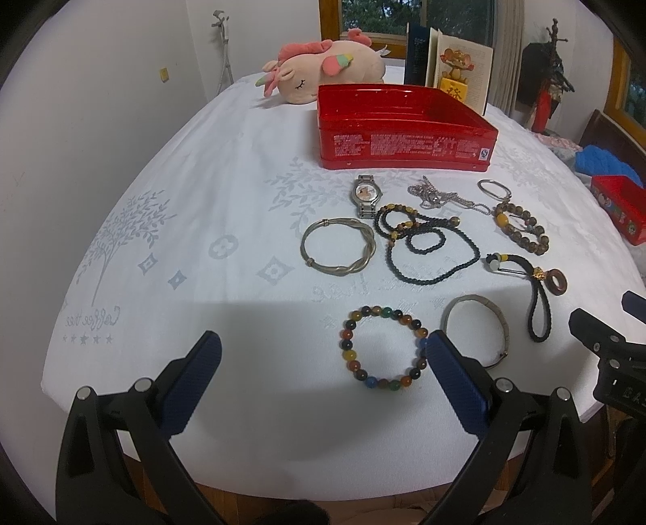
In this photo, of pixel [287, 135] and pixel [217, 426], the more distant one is pixel [287, 135].
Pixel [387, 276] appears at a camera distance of 19.8 cm.
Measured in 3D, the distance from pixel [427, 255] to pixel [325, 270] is 9.2 cm.
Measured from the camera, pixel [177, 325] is 18.6 cm away.
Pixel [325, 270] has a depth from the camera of 20.6 cm.
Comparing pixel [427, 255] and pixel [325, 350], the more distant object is pixel [427, 255].
